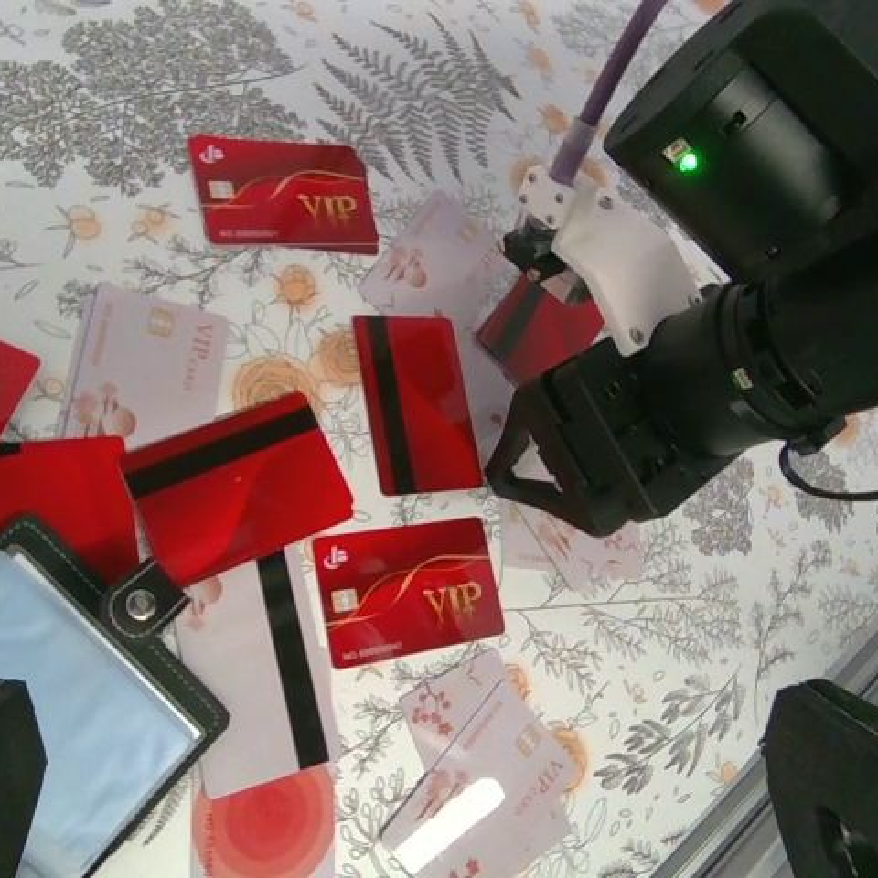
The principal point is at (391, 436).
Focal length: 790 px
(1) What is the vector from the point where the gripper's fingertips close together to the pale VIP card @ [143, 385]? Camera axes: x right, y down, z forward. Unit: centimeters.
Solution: (-10.0, -5.5, 21.7)
